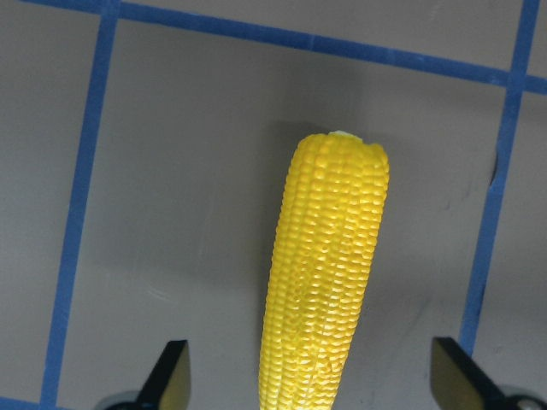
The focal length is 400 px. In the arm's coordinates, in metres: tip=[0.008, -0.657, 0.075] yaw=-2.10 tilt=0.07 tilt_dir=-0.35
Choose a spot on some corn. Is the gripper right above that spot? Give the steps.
Corn: pixel (329, 273)
Going straight down, the gripper lands at: (302, 323)
Gap right in the image ~ 0.012 m
Gap up in the image ~ 0.025 m
Image right, in the arm's axes = (cos(yaw), sin(yaw)) = (cos(-2.10), sin(-2.10)) = (-0.505, -0.863)
Image up, in the arm's axes = (-sin(yaw), cos(yaw)) = (0.863, -0.505)
Move = gap right * image right + gap up * image up = 0.012 * (-0.505, -0.863) + 0.025 * (0.863, -0.505) = (0.016, -0.023) m
Target = tip + move = (0.008, -0.657) + (0.016, -0.023) = (0.024, -0.680) m
Distance to move = sqrt(0.016**2 + (-0.023)**2) = 0.028 m
Lined up (within 0.02 m)? 0.028 >= 0.02, so no
